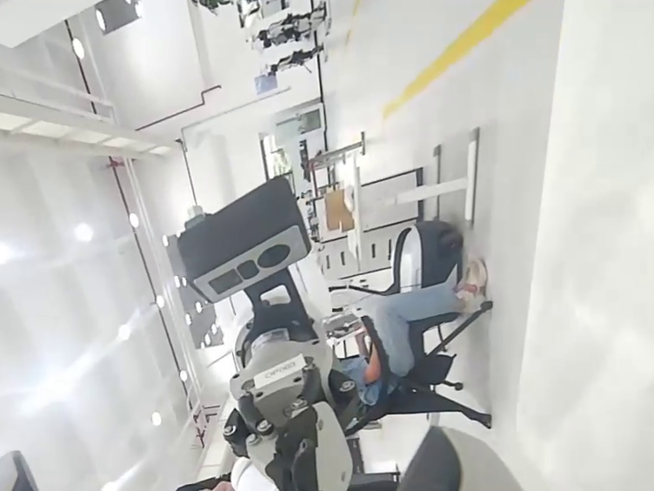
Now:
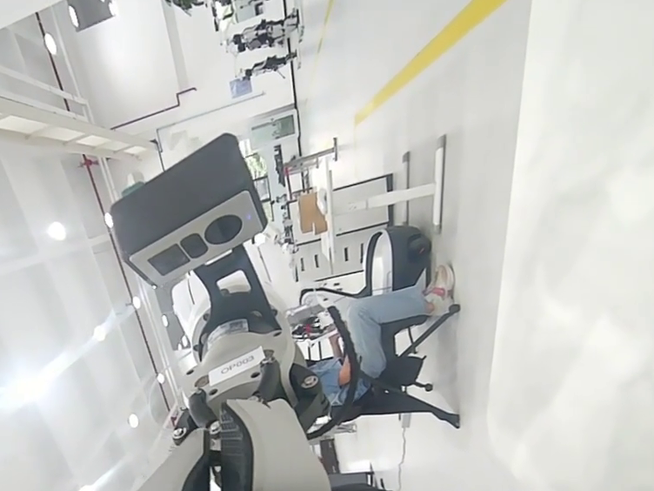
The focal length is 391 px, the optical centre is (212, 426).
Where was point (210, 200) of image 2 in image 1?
[264, 233]
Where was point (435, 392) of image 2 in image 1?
[465, 391]
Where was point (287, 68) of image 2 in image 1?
[313, 62]
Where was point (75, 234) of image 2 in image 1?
[101, 235]
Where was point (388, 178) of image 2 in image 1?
[418, 172]
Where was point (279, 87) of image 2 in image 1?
[305, 81]
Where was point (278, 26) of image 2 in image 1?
[305, 20]
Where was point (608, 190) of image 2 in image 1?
[634, 203]
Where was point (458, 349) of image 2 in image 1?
[491, 347]
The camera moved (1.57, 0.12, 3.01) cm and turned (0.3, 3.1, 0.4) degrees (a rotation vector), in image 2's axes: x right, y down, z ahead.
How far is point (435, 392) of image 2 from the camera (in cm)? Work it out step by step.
In image 1: (465, 391)
Lens distortion: small
Without the rotation = (465, 391) rotated by (-0.3, -3.1, -0.4) degrees = (436, 393)
Disparity in x = 436 - 435 = 1 px, too small to triangulate
Estimated depth ≈ 280.6 cm
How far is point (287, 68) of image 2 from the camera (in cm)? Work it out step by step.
In image 1: (313, 62)
Lens distortion: small
Without the rotation = (313, 62) rotated by (-0.3, -3.1, -0.4) degrees = (288, 70)
Disparity in y = 70 - 68 = 2 px, too small to triangulate
Estimated depth ≈ 574.3 cm
